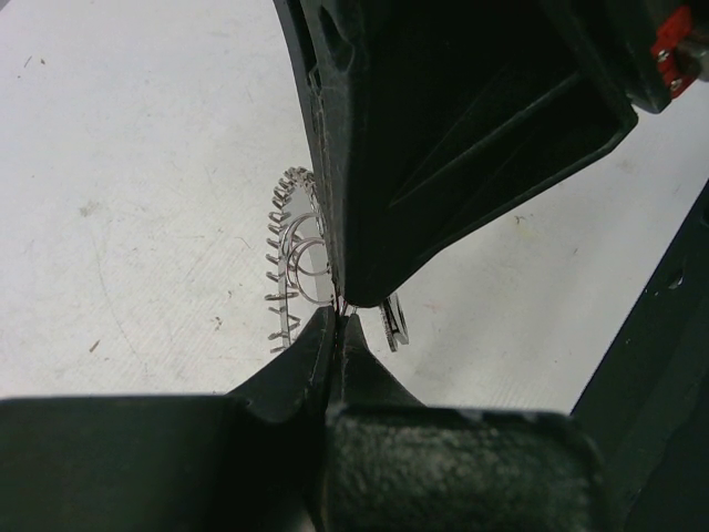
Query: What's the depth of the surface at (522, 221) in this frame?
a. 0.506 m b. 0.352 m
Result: b. 0.352 m
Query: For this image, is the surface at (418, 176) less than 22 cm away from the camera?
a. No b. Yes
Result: b. Yes
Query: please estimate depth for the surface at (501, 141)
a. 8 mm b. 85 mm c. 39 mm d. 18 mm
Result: b. 85 mm
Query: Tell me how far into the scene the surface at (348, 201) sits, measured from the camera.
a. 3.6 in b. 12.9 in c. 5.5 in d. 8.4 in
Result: a. 3.6 in
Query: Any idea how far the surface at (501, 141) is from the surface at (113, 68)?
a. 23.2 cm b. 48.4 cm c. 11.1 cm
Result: b. 48.4 cm
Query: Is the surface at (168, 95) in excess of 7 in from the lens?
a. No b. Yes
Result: b. Yes
